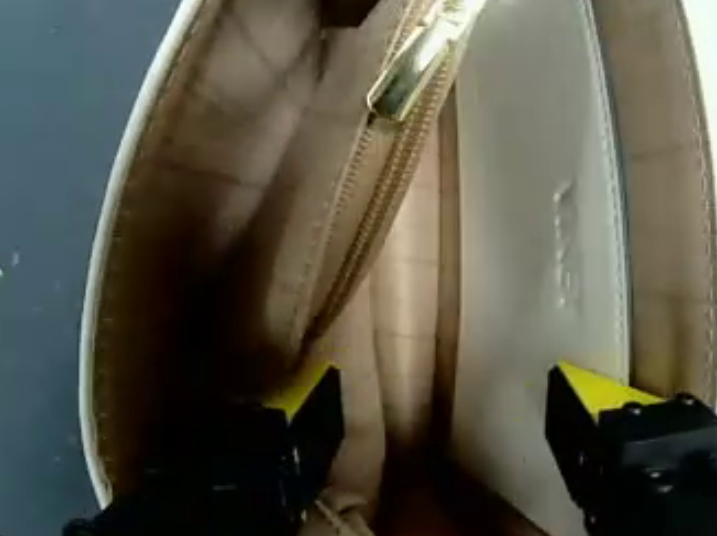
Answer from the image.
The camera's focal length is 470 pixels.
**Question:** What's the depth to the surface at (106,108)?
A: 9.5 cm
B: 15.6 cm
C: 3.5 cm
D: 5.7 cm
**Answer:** B

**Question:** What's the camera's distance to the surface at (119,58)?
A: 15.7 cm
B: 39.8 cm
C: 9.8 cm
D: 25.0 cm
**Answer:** A

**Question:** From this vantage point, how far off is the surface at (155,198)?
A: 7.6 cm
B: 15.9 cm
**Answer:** A

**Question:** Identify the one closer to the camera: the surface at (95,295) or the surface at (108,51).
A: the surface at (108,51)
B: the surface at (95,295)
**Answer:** B

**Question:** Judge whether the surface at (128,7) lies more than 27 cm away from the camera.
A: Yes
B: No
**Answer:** B

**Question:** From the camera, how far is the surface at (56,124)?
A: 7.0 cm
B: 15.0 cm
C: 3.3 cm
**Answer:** B

